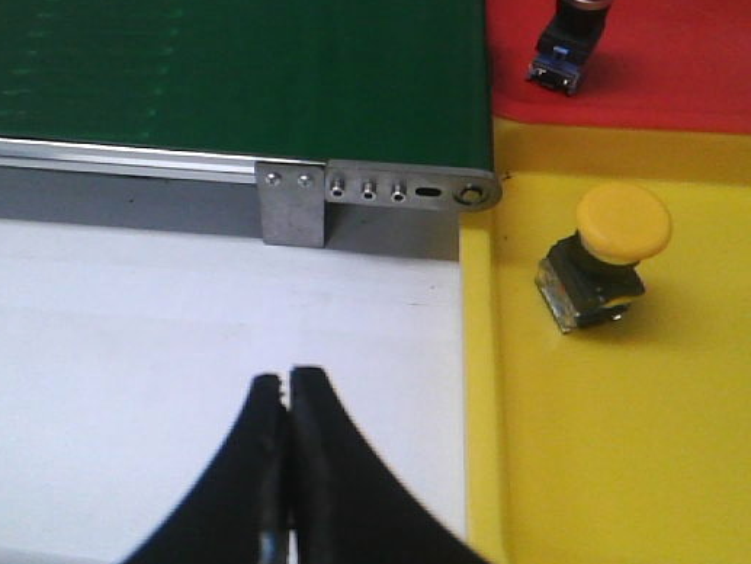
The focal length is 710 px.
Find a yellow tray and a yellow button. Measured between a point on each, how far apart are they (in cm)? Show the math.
Yellow tray: at (610, 430), depth ~ 32.4 cm
Yellow button: at (623, 220), depth ~ 29.7 cm
Offset in the image plane ~ 9.5 cm
Depth offset = 32.4 - 29.7 = 2.7 cm
Distance = sqrt(offset in the image plane**2 + depth offset**2) = sqrt(9.5**2 + 2.7**2) = 9.9 cm
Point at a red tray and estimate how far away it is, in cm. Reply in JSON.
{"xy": [671, 60], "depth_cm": 45.3}
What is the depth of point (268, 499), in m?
0.078
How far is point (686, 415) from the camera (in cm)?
32.7
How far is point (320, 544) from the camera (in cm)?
6.9
